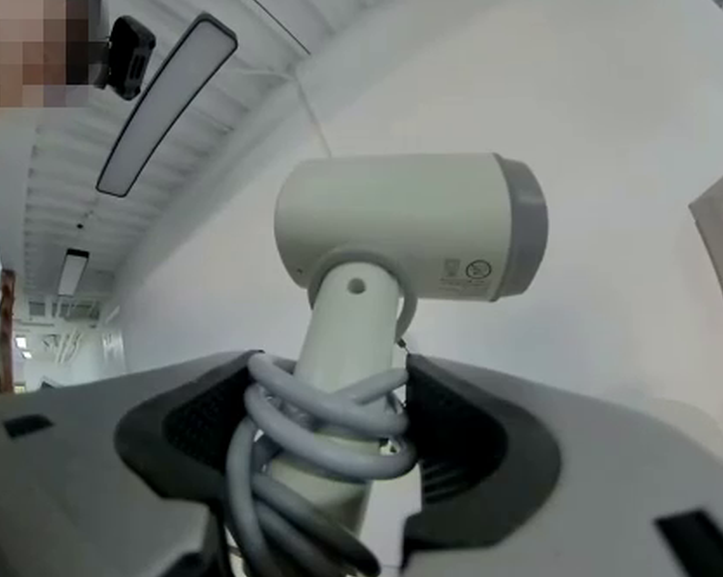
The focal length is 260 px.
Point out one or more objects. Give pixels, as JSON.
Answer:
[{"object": "grey cord", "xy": [318, 423]}]

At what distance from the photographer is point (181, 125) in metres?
1.226

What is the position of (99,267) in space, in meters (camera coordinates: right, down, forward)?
(-3.190, -0.075, 2.373)

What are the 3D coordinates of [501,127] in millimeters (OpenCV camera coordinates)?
(482, -509, 711)

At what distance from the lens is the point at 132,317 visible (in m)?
2.247

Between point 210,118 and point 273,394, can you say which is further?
point 210,118

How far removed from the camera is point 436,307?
0.855 metres

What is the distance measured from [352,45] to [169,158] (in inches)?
58.39

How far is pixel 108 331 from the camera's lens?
2889mm

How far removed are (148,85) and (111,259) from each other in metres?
2.716

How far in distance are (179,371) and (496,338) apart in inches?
33.22

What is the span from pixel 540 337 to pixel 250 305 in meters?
1.215

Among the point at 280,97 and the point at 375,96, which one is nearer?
the point at 375,96

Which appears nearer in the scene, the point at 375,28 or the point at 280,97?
the point at 375,28

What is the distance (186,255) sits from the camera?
163.0cm

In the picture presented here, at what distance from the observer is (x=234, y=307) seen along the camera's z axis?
1.339m

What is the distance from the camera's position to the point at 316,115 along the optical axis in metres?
1.071

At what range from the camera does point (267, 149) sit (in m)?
1.232
